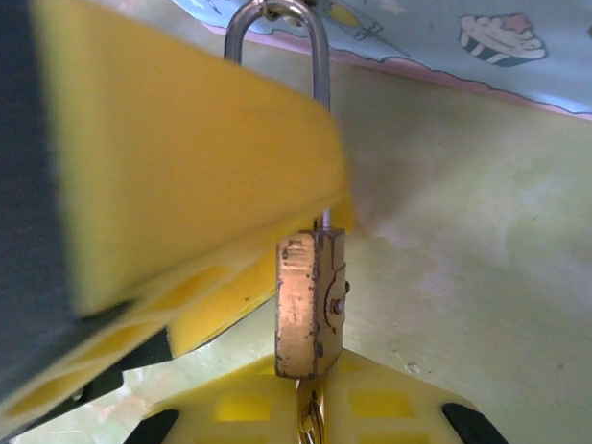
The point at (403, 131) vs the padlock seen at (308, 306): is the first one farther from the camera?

yes

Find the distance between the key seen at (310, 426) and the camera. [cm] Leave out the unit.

7.5

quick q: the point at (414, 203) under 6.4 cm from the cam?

no

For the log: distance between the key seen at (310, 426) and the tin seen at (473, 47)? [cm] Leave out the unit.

8.5

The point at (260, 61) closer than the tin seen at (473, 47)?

no

